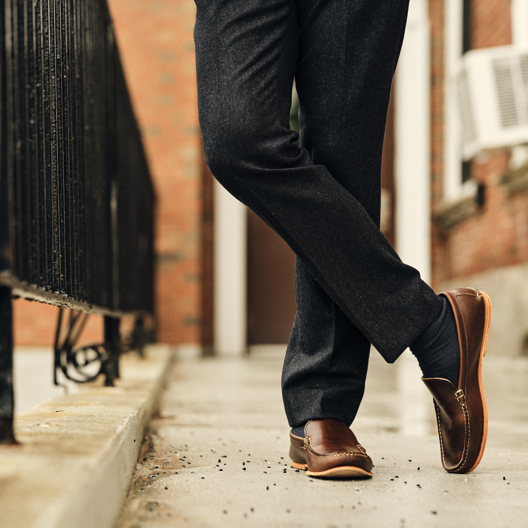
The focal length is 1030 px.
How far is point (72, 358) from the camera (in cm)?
234.6
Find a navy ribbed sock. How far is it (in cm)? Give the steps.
Position in the image: (438, 347)
Opposite edges: (437, 376), (442, 296)
Apparent size = √((442 − 437)² + (376 − 296)²) = 80 px
True size ≈ 12.0 cm
Distance = focal length × true size / apparent size = 1030 × 12.0 / 80 = 154.5 cm
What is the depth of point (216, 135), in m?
1.472
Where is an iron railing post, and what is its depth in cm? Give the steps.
Position in the image: (112, 349)
Opposite edges: (111, 386), (112, 317)
Apparent size = √((112 − 111)² + (386 − 317)²) = 69 px
True size ≈ 15.4 cm
Distance = focal length × true size / apparent size = 1030 × 15.4 / 69 = 229.9 cm
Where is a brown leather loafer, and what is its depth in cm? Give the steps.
Position in the image: (469, 389)
Opposite edges: (458, 471), (471, 287)
Apparent size = √((471 − 458)² + (471 − 287)²) = 184 px
True size ≈ 27.7 cm
Distance = focal length × true size / apparent size = 1030 × 27.7 / 184 = 155.1 cm
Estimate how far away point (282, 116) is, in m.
1.506
